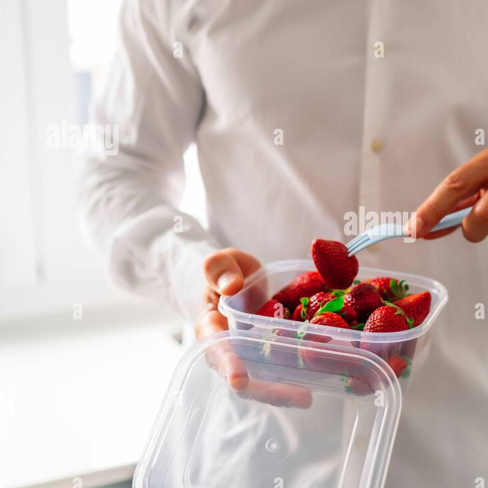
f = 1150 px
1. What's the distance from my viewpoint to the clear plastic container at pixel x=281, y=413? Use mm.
685 millimeters
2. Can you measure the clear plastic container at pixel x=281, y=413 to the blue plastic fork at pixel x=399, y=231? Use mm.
156 millimeters
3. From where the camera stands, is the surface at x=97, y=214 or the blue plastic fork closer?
the blue plastic fork
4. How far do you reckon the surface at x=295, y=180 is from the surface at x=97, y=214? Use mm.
164 millimeters
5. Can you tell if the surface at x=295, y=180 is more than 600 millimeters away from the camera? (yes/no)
yes
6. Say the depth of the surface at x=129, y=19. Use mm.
912 millimeters
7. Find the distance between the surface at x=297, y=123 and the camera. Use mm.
891 millimeters
